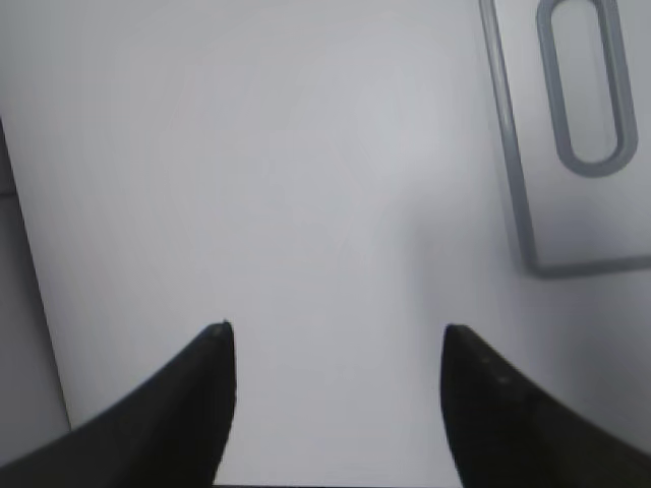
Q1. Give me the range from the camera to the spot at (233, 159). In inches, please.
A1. 13.9 in

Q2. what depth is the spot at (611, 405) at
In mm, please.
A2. 302 mm

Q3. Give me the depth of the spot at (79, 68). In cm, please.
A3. 38.1 cm

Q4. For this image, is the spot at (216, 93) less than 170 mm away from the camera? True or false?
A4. false

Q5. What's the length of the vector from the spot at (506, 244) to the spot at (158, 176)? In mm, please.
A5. 250 mm

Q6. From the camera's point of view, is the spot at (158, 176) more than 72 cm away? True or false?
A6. false

